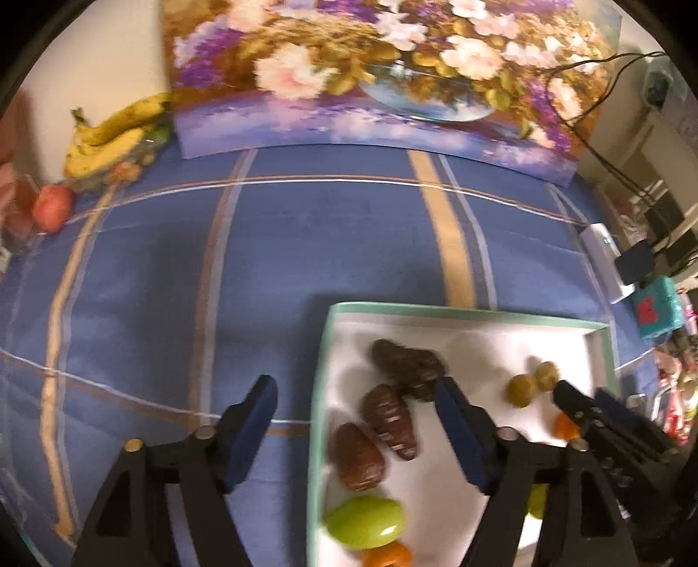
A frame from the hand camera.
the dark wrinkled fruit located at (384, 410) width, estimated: 0.023 m
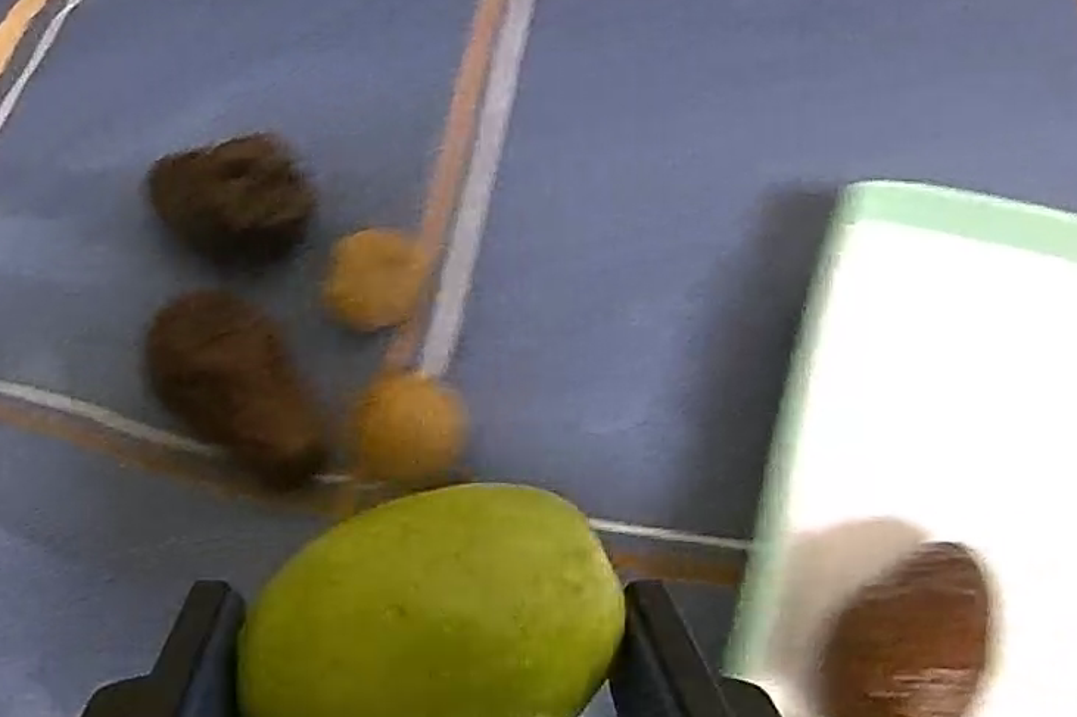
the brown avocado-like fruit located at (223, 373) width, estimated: 0.030 m
